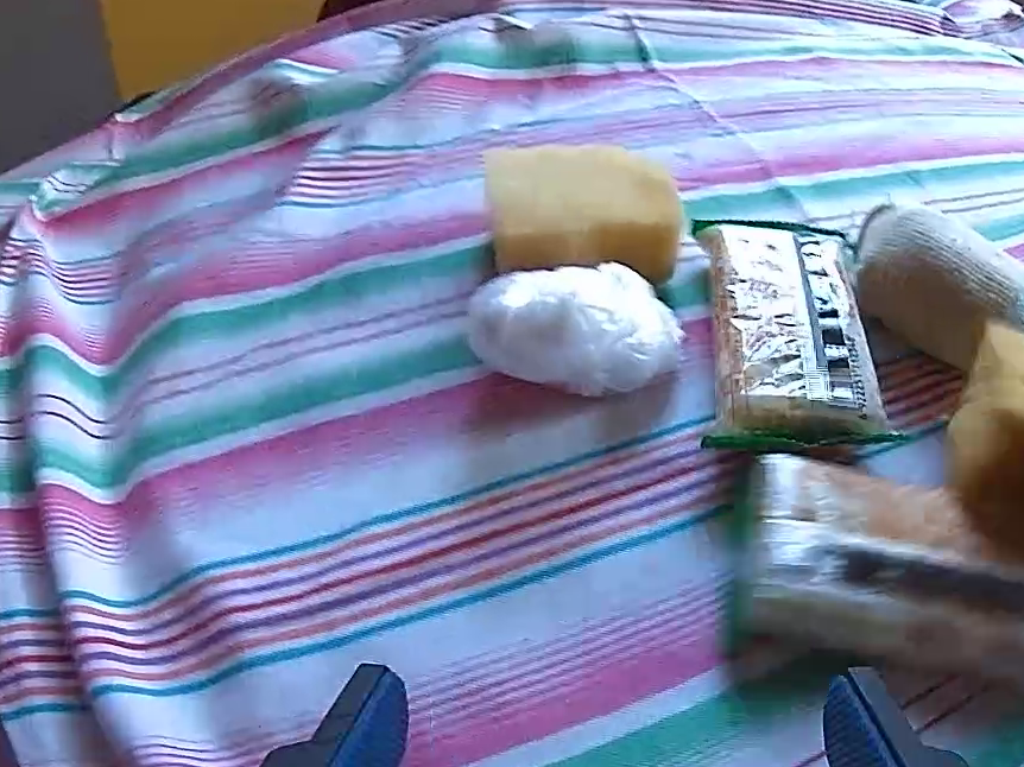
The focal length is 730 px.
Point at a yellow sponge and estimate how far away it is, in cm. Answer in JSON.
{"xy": [557, 203], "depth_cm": 22.2}
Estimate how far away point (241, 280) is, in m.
0.235
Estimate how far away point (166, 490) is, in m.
0.188
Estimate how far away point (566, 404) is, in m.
0.219
